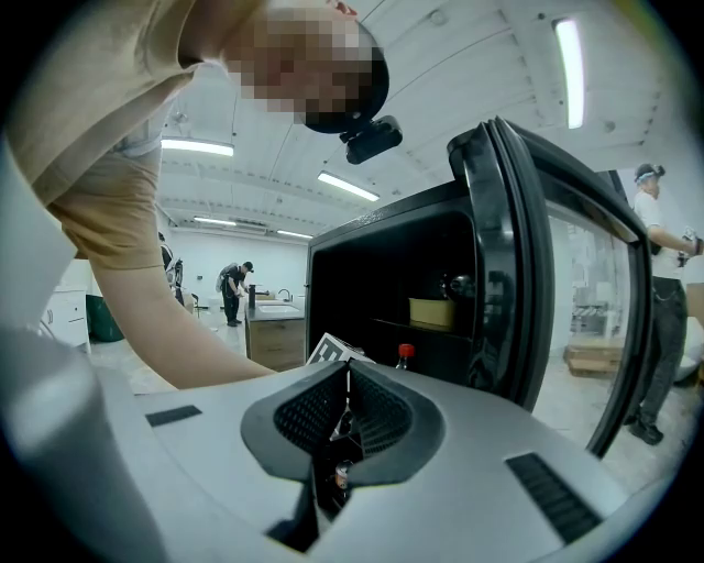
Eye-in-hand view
Q1. Give me the range from the camera to the point at <256, 360>.
A1. Approx. 0.7m.

Q2. How far is the tan container located at <431, 313> from me, looking through this camera?
A2. Approx. 0.3m.

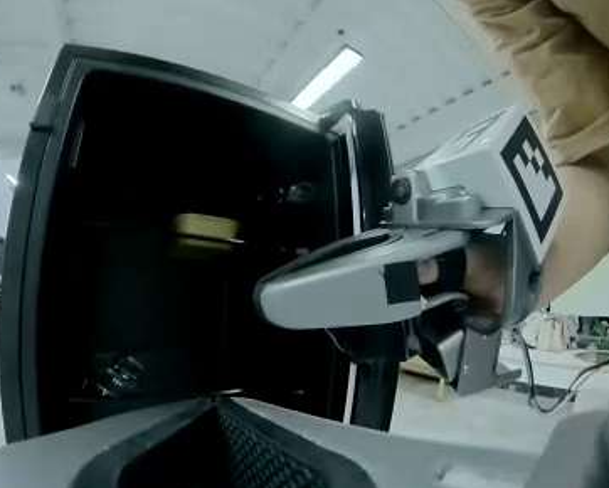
Q3. Give me the range from the camera to the point at <253, 51>.
A3. Approx. 2.1m.

Q4. How far is the point at <273, 59> from me, looking through this camera?
A4. Approx. 2.3m.

